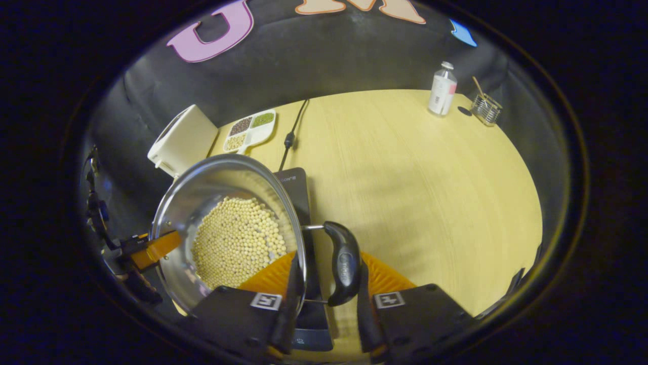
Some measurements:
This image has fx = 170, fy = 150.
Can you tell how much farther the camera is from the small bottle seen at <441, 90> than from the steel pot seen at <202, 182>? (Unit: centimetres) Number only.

6.7

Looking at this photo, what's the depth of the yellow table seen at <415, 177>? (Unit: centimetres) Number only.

26.4

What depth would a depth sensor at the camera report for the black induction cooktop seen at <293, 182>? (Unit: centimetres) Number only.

22.9

